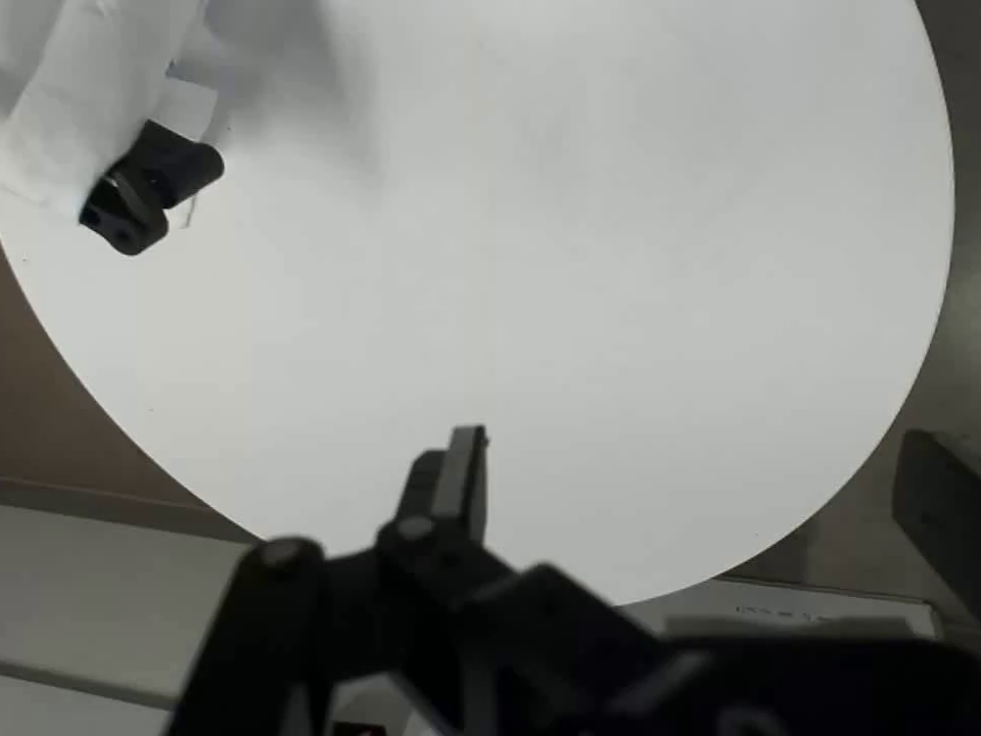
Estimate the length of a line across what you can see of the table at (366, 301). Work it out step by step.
True size: about 90.6 cm
Edge pixels: (29, 301), (942, 301)
Apparent size = 942 - 29 = 913 px
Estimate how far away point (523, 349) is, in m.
0.719
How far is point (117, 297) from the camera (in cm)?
78.7
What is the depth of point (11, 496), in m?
2.108
